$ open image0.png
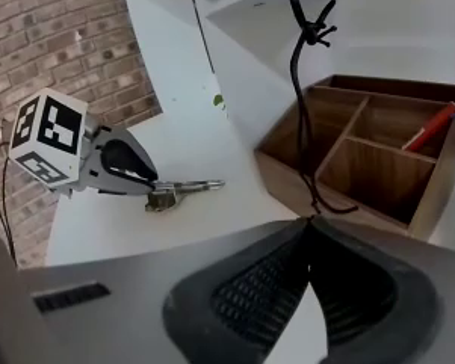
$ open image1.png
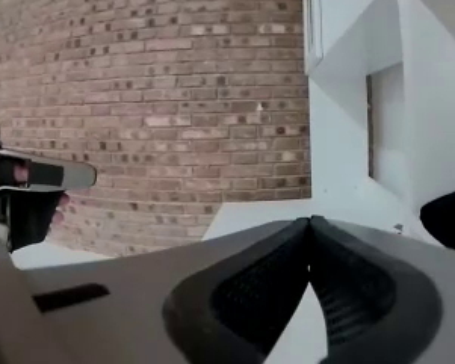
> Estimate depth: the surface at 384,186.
743 millimeters.
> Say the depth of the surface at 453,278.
48 millimeters.
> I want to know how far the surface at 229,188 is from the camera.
1075 millimeters.
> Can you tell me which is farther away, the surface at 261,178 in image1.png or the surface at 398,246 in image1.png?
The surface at 261,178 in image1.png.
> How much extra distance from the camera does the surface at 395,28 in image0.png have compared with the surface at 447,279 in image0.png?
205 millimeters.
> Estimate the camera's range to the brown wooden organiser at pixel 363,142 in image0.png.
172 millimeters.
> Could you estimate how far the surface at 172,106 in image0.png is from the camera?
877 millimeters.
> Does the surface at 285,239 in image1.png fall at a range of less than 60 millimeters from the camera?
No.
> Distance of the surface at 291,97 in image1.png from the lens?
899 millimeters.
